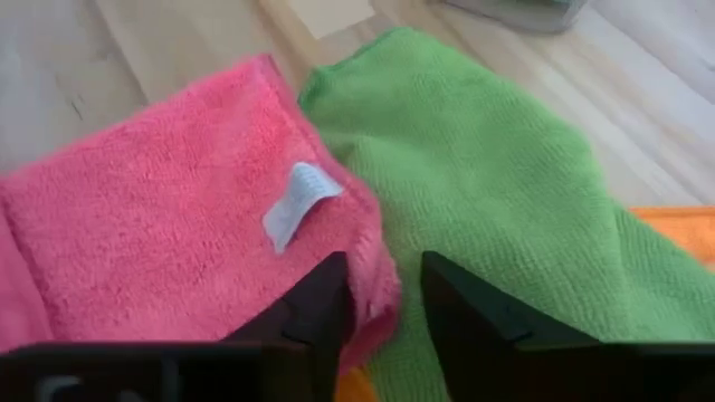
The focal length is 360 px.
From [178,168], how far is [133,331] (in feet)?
0.212

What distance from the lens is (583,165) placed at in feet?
0.420

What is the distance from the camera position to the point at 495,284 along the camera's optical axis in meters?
0.104

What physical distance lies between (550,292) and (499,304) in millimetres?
38

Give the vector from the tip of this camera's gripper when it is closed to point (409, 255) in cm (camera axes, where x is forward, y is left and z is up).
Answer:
(0.3, -0.6, 0.2)

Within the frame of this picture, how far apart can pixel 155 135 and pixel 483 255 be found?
142 millimetres

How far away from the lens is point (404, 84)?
164 mm

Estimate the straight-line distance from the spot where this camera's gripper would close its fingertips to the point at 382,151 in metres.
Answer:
0.052

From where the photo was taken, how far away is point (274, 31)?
0.658 ft

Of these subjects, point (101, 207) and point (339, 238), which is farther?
point (101, 207)

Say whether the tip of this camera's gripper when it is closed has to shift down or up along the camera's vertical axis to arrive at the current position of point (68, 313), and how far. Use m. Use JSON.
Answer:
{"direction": "down", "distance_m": 0.020}

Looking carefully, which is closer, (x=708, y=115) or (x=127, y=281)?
(x=127, y=281)

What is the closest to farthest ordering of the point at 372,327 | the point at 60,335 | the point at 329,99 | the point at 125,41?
the point at 372,327, the point at 60,335, the point at 329,99, the point at 125,41

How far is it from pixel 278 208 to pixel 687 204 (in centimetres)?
19.5

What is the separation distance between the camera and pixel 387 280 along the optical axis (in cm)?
10.5

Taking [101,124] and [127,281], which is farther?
[101,124]

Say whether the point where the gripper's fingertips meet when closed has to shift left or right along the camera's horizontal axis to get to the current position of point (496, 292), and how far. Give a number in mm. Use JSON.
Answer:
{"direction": "right", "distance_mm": 20}

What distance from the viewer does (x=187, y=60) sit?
0.622 ft

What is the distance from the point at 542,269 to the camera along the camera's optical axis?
4.09 inches

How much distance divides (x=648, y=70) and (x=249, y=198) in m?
0.233

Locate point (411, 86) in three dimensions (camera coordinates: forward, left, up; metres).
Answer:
(0.163, -0.026, 0.052)

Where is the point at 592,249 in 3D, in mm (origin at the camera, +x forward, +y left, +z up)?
(109, -72, -14)

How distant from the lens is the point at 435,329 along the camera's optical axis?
10.3 centimetres

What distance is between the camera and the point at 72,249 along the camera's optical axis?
0.138 meters

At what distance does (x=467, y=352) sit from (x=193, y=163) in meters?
0.126

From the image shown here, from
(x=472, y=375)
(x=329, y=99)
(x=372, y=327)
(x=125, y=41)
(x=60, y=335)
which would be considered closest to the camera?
(x=472, y=375)

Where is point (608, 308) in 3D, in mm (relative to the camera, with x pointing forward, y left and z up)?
(101, -71, -30)
